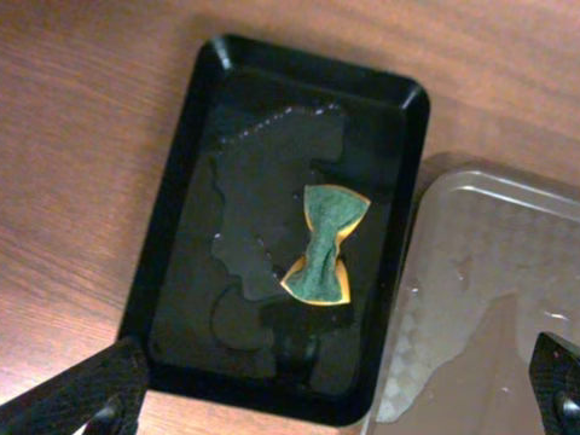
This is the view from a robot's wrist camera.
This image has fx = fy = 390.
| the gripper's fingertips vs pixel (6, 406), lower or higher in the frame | Higher. |
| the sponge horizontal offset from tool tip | Left: 1.3cm. |
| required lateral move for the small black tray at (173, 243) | Left. |
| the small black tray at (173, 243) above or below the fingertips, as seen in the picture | Above. |
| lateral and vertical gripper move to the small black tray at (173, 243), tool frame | Left: 13.9cm, down: 8.8cm. |
